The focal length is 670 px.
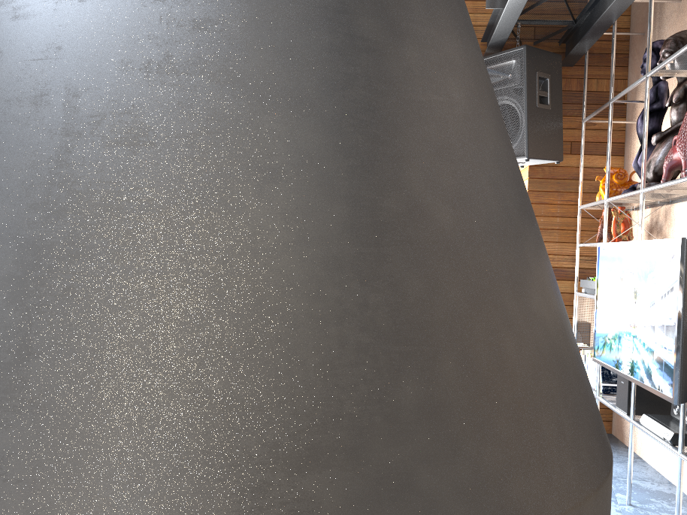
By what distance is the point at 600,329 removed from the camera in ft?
11.4

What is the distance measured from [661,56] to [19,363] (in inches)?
143

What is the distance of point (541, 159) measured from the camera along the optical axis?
13.6ft

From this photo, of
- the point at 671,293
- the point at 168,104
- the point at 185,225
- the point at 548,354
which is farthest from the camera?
the point at 671,293

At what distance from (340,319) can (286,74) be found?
0.80 ft

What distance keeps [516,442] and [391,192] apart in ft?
0.88

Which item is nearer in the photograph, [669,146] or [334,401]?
[334,401]

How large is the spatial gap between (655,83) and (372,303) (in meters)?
3.66

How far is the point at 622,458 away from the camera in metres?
4.07

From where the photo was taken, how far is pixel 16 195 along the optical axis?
0.58 meters

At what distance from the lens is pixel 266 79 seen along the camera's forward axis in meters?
0.63

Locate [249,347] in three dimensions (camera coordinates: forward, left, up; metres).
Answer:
(0.55, 0.08, -0.07)

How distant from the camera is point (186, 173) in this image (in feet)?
1.92

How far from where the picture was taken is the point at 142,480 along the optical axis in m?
0.50

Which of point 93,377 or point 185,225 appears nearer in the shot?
point 93,377

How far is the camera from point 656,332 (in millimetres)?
2735

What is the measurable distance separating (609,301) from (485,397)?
9.77 ft

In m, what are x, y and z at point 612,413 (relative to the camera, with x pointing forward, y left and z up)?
(4.67, -1.89, -1.09)

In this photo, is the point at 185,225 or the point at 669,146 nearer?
the point at 185,225

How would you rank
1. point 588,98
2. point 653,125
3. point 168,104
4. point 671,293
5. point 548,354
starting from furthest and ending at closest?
point 588,98, point 653,125, point 671,293, point 548,354, point 168,104

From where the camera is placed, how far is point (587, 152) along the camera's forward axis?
468 centimetres

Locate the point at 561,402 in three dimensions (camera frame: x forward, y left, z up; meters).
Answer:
(0.72, -0.24, -0.16)

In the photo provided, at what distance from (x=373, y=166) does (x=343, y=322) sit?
16 cm
